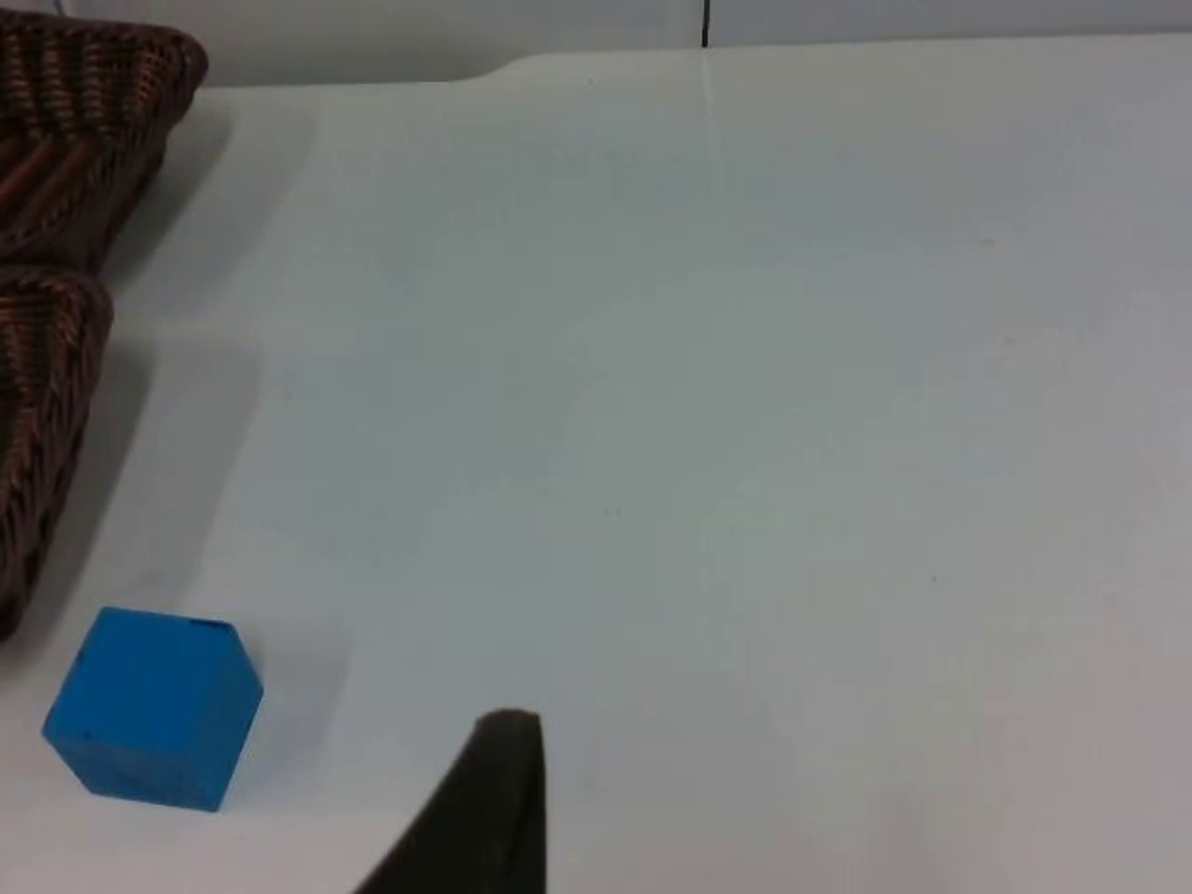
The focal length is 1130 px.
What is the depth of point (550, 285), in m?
0.584
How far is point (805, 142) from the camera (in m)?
0.657
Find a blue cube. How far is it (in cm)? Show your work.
Location: (155, 706)
Opposite edges: (60, 692), (251, 722)
Size in the image = √((251 − 60)² + (722 − 692)²) = 193 px
Actual size ≈ 6.6 cm
Depth = focal length × actual size / size in the image = 1130 × 6.6 / 193 = 38.6 cm
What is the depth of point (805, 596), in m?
0.459
